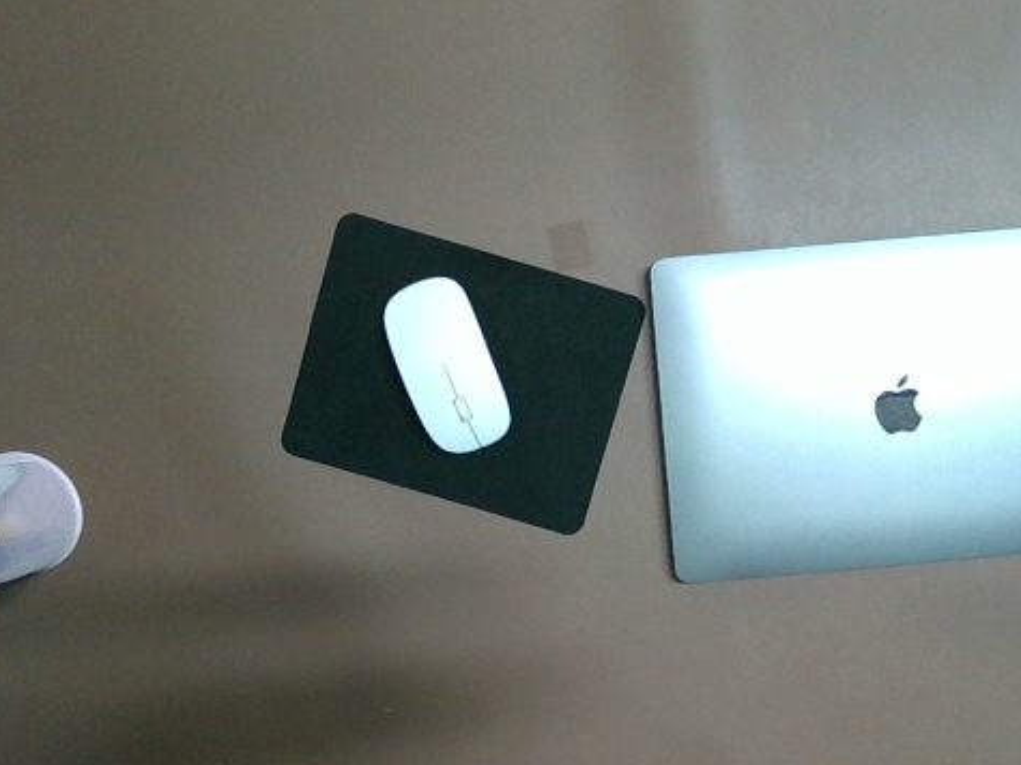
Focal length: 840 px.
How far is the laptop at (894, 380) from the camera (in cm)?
54.4
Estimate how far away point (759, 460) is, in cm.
54.2
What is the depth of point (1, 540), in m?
0.48
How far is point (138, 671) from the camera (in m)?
0.56
